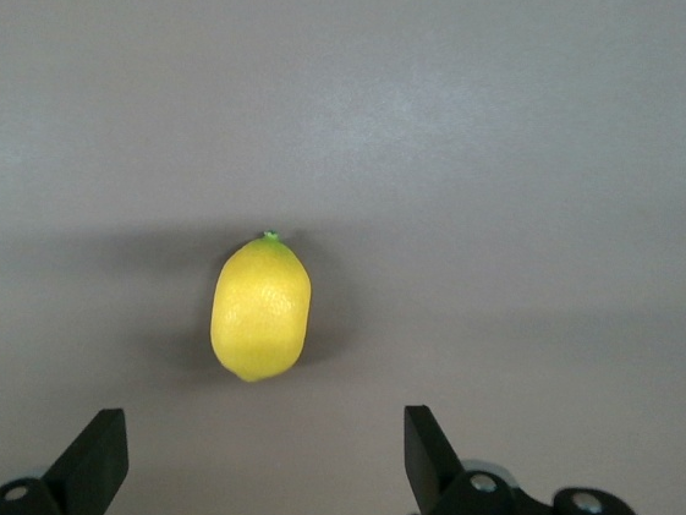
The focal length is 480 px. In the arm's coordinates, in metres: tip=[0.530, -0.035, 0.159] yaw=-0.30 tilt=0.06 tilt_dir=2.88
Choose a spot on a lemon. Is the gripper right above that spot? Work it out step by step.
Lemon: at (263, 288)
Where the gripper would land: (287, 325)
Gap right in the picture: about -0.013 m
Gap up in the picture: about 0.021 m
Picture right, in the arm's axes = (cos(yaw), sin(yaw)) = (cos(-0.30), sin(-0.30)) = (0.955, -0.296)
Picture up, in the arm's axes = (-sin(yaw), cos(yaw)) = (0.296, 0.955)
Move = gap right * picture right + gap up * picture up = -0.013 * (0.955, -0.296) + 0.021 * (0.296, 0.955) = (-0.006, 0.024) m
New position = tip + move = (0.530, -0.035) + (-0.006, 0.024) = (0.524, -0.011) m
Length of the move = sqrt((-0.006)^2 + 0.024^2) = 0.025 m
Lined up (within 0.02 m)? 0.025 >= 0.02, so no
